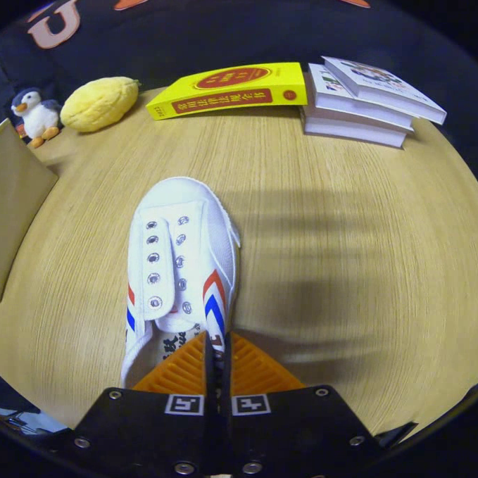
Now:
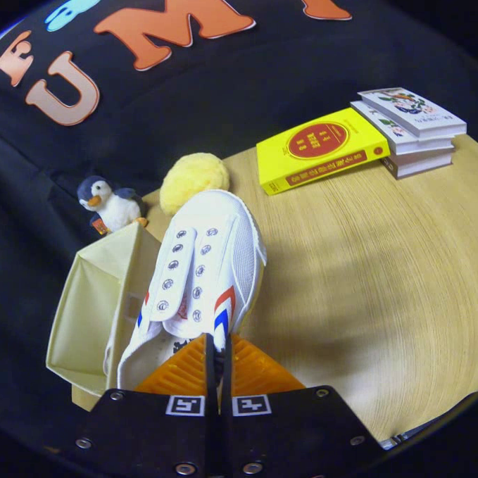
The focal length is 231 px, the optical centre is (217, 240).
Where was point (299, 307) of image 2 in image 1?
hidden
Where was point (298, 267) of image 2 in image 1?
hidden
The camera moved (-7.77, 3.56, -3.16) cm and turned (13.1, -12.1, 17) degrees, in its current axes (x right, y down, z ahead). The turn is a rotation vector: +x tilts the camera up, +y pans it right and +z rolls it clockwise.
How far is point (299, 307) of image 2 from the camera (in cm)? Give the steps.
Match in image 1: hidden, so can't triangulate
Estimated depth ≈ 21.1 cm
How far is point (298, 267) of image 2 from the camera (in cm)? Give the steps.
Match in image 1: hidden, so can't triangulate
Estimated depth ≈ 24.0 cm
